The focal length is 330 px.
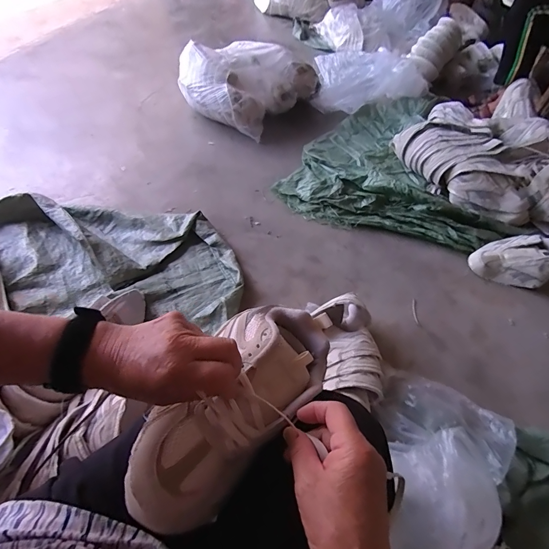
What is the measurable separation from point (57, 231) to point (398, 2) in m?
1.918

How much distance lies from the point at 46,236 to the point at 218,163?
593 millimetres

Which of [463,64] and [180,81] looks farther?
[463,64]

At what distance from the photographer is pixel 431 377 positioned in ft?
2.621

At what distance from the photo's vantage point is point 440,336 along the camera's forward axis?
0.859 metres

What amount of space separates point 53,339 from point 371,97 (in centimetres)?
149.8

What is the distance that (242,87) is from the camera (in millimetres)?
1209

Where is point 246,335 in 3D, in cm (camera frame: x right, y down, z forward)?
(-3.0, 6.4, 35.0)

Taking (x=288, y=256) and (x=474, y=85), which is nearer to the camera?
(x=288, y=256)

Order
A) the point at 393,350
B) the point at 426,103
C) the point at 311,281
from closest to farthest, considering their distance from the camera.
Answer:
the point at 393,350, the point at 311,281, the point at 426,103

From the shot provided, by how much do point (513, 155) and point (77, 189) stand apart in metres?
1.479

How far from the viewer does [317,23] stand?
191.2cm

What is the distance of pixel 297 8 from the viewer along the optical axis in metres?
1.928

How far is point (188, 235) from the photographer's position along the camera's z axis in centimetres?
98.2

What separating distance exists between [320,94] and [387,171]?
19.36 inches

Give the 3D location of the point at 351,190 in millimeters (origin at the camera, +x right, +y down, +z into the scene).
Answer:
(255, -277, 1100)

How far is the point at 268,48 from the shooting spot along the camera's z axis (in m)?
1.336

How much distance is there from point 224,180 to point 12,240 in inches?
25.65

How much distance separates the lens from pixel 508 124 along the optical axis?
1177 millimetres

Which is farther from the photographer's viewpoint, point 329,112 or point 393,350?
point 329,112

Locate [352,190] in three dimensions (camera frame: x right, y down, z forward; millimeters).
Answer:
(258, -279, 1102)

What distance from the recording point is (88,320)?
11.59 inches

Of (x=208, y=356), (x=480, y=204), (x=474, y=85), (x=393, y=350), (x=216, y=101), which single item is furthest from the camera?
(x=474, y=85)
